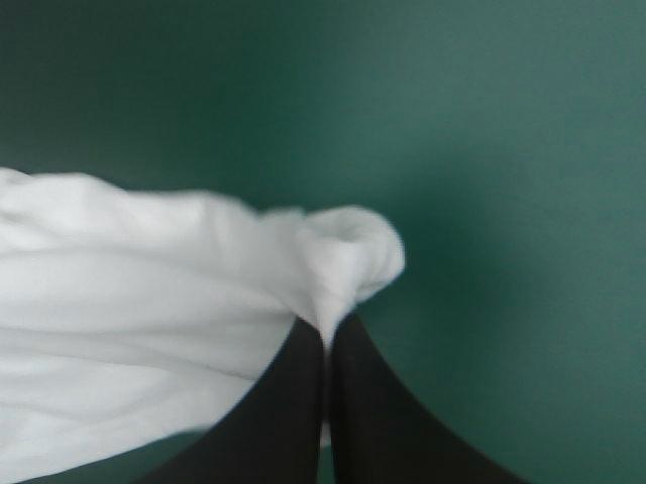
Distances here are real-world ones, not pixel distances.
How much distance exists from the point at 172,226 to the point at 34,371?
3.43 inches

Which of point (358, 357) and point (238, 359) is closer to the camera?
point (358, 357)

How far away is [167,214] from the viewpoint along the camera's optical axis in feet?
0.721

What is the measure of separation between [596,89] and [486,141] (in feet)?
0.132

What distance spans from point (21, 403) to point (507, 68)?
0.247 meters

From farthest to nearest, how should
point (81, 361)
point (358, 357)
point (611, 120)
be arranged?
1. point (81, 361)
2. point (611, 120)
3. point (358, 357)

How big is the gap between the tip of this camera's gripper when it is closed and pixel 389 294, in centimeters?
9.1

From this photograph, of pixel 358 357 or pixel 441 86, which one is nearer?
pixel 358 357

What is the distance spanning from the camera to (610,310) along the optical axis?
0.189 metres

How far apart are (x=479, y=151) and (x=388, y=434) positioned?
142mm

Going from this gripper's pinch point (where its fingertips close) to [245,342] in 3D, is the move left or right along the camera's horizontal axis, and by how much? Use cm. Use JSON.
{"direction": "left", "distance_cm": 3.3}

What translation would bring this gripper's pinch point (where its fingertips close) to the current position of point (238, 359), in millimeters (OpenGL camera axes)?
(-36, -26, -84)

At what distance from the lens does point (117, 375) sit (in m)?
0.216

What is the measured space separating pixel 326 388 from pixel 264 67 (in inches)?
5.65

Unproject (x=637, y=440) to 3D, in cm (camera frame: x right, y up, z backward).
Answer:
(12.1, -8.6, -19.3)

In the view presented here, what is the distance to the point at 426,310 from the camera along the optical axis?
206 mm

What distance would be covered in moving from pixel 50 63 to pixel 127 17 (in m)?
0.045

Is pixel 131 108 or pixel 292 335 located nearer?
pixel 292 335

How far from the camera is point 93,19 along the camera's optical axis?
22.2 centimetres

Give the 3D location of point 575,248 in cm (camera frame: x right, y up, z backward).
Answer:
(9.5, -1.1, -18.9)

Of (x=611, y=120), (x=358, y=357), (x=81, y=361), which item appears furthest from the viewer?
(x=81, y=361)

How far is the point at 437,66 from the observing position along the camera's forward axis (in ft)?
0.623

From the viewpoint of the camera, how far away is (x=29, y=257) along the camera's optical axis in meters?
0.219

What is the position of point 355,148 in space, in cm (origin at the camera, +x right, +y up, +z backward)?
(1.4, 2.8, -20.3)

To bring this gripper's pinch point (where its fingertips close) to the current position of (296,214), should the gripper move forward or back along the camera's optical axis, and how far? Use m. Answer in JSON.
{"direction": "forward", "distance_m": 0.087}

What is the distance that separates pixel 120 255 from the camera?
0.218 metres

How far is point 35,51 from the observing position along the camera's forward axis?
9.14 inches
